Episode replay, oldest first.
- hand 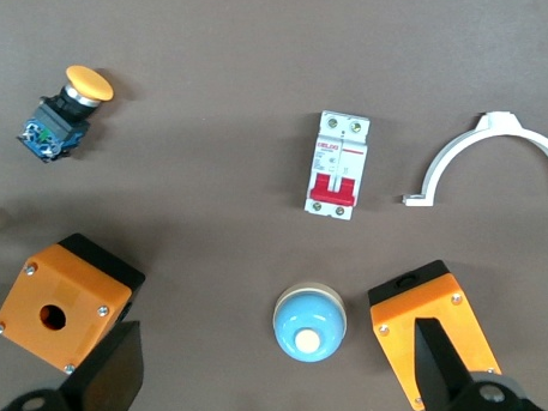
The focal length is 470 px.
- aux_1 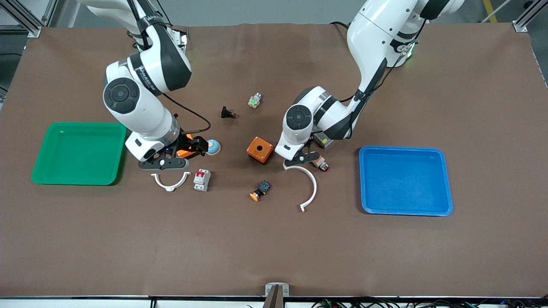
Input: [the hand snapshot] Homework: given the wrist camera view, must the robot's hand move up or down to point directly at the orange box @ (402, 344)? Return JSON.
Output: {"answer": "down"}
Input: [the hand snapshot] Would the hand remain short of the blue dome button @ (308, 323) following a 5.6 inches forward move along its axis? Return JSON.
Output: {"answer": true}
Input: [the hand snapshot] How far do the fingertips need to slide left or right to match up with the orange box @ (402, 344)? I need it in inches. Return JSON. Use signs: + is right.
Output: {"right_in": 3.2}
